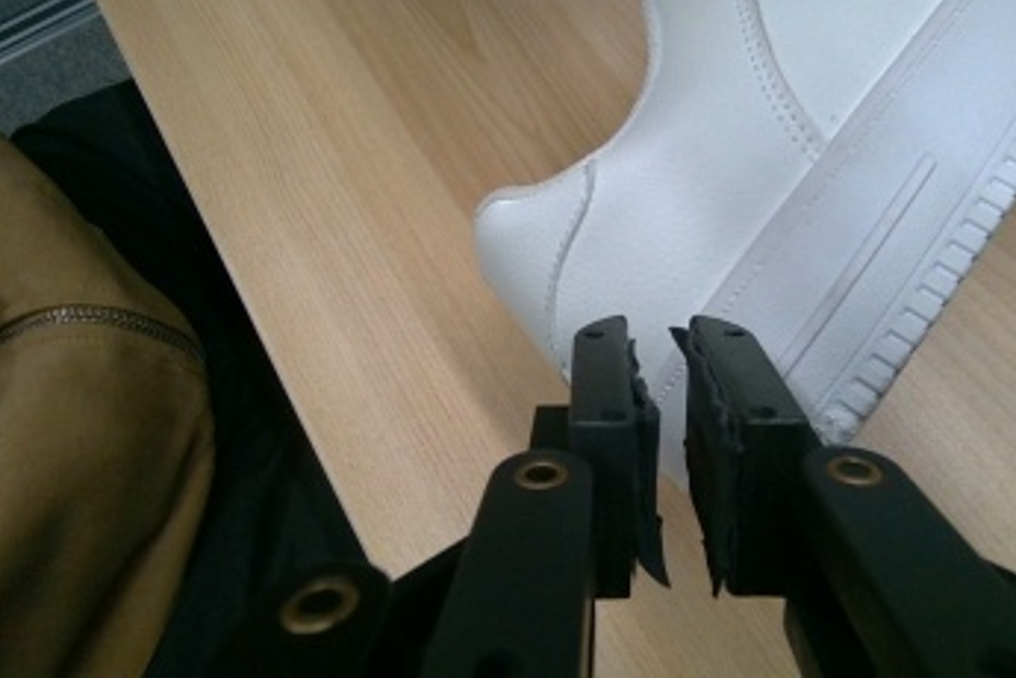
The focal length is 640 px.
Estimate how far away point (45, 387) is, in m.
0.237
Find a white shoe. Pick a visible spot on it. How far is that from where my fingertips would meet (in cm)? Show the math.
Where the fingertips would meet: at (653, 361), depth ≈ 11.2 cm
White shoe: at (793, 198), depth ≈ 12.6 cm
Ahead = object depth - fingertip depth = 12.6 - 11.2 = 1.4 cm
Right of the fingertips ≈ 2.9 cm
Down from the fingertips ≈ -3.1 cm
Distance = √(ahead² + right² + down²) = √(1.4² + 2.9² + (-3.1)²) = 4.5 cm
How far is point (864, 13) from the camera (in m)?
0.134
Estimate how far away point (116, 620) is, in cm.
24.4
